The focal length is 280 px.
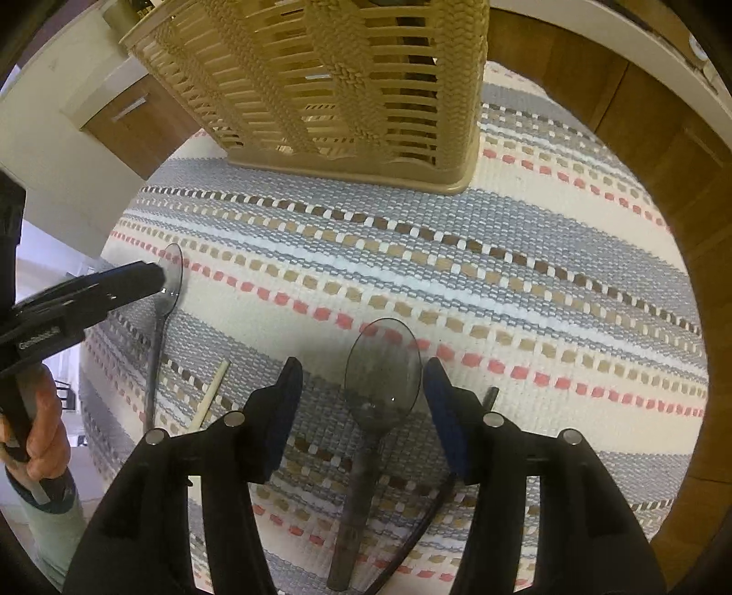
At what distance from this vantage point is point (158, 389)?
155 millimetres

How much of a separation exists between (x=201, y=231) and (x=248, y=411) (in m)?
0.156

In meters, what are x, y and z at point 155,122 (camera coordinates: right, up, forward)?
(-0.409, 0.343, 0.355)

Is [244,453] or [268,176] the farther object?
[268,176]

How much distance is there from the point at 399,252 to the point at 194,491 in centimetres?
20.5

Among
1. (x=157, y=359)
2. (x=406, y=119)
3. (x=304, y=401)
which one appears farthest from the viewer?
(x=157, y=359)

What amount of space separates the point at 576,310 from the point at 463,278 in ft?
0.220

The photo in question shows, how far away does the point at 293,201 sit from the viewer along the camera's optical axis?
16.9 cm

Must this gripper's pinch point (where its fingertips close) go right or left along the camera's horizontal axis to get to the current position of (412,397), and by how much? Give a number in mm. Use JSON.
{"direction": "right", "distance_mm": 22}

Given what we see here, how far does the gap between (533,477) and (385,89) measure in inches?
7.60

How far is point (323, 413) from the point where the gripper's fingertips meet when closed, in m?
0.031

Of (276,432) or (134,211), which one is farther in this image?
(134,211)

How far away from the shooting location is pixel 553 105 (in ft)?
0.503

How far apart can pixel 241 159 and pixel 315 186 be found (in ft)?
0.233

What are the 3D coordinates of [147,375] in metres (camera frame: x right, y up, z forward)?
(-0.163, -0.058, 0.160)

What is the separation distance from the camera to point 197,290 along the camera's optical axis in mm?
167

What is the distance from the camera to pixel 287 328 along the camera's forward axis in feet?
0.482

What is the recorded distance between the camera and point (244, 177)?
185 millimetres

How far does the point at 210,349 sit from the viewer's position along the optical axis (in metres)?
0.154

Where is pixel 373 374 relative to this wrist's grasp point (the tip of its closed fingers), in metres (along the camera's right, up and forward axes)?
(0.003, 0.000, 0.003)

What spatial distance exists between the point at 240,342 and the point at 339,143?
12.4cm

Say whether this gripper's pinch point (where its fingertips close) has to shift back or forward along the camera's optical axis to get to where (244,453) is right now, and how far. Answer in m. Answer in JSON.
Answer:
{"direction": "back", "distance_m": 0.063}

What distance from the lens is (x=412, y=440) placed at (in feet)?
0.397

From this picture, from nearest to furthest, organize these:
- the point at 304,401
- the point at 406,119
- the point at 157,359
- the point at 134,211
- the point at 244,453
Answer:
the point at 244,453 < the point at 406,119 < the point at 304,401 < the point at 157,359 < the point at 134,211

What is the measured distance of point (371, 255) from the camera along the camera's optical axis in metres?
0.148

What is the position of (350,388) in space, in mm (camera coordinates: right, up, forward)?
(-7, -44, 133)

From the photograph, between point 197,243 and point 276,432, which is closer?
point 276,432
